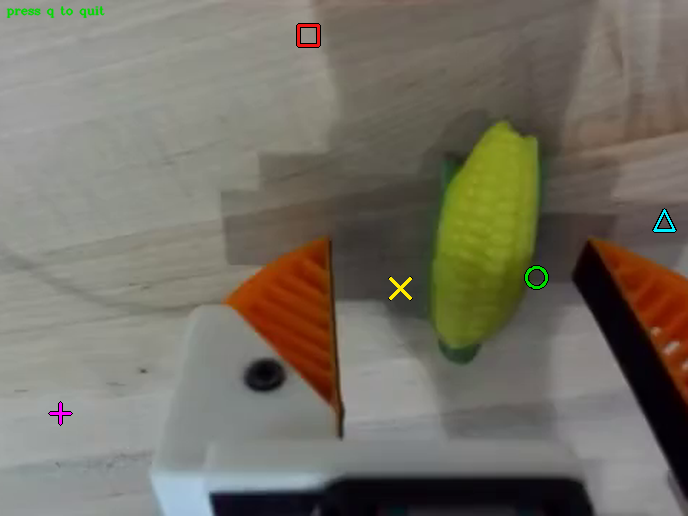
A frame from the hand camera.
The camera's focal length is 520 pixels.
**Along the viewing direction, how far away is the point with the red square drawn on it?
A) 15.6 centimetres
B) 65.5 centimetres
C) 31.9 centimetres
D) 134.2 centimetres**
A) 15.6 centimetres

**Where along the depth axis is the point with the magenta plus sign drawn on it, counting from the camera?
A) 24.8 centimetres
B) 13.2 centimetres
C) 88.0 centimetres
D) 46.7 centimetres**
A) 24.8 centimetres

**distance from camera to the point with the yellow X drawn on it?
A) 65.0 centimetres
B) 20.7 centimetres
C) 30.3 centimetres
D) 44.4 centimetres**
B) 20.7 centimetres

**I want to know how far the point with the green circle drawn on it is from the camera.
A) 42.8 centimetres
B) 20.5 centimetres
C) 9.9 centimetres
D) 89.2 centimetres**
B) 20.5 centimetres

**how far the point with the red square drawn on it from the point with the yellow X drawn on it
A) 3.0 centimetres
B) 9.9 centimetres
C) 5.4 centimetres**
B) 9.9 centimetres

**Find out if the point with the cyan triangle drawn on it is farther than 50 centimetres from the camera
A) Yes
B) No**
B) No

